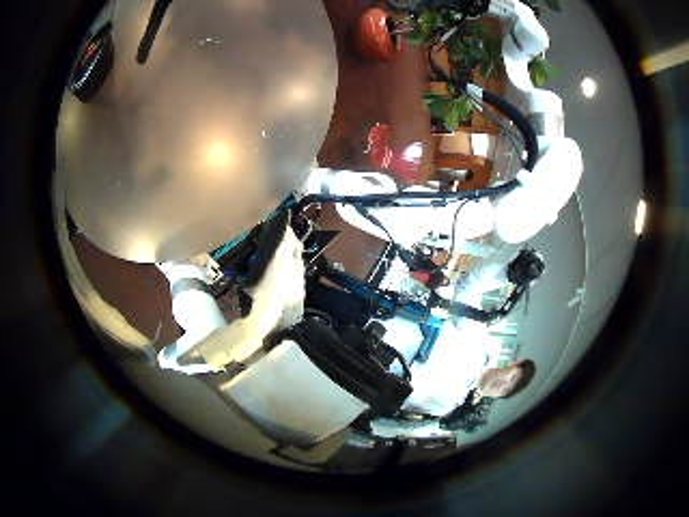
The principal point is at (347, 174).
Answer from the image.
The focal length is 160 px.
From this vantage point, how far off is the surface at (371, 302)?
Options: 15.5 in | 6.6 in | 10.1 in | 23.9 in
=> 23.9 in
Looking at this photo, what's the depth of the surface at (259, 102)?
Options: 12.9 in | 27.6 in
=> 12.9 in
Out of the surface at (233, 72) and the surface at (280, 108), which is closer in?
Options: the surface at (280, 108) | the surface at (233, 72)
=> the surface at (233, 72)
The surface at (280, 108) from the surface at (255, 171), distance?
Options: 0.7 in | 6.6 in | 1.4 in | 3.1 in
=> 6.6 in
